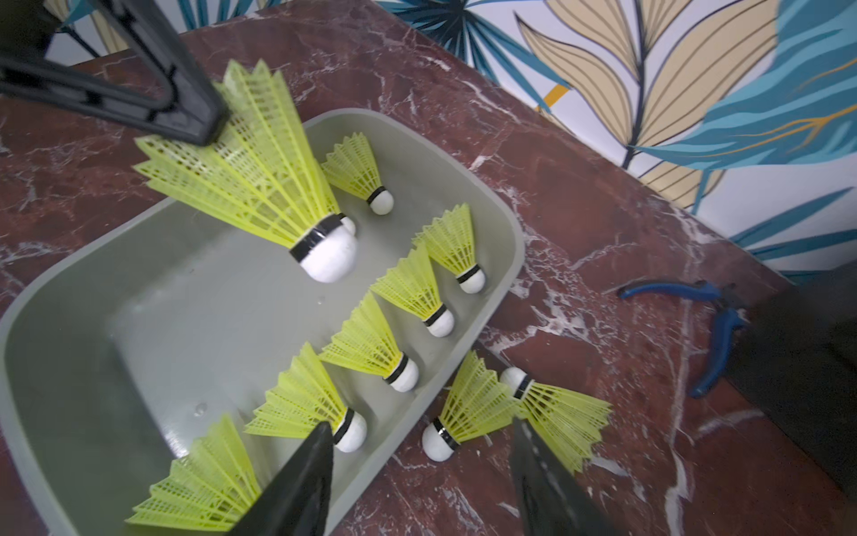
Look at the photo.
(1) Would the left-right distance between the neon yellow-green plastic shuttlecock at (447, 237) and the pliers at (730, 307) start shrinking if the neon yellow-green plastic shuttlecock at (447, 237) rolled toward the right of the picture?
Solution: Yes
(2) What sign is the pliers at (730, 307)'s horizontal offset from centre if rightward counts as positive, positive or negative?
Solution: Positive
